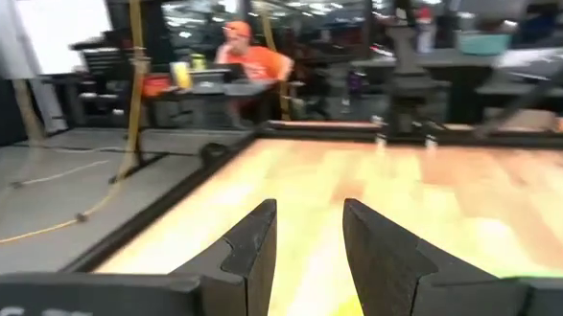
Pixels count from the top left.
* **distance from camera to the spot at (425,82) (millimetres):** 657
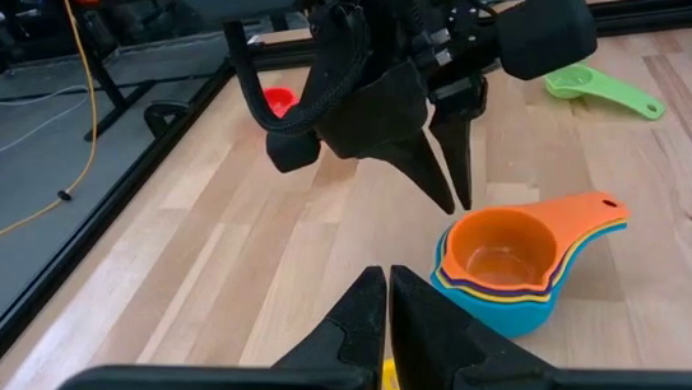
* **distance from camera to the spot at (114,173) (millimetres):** 2435
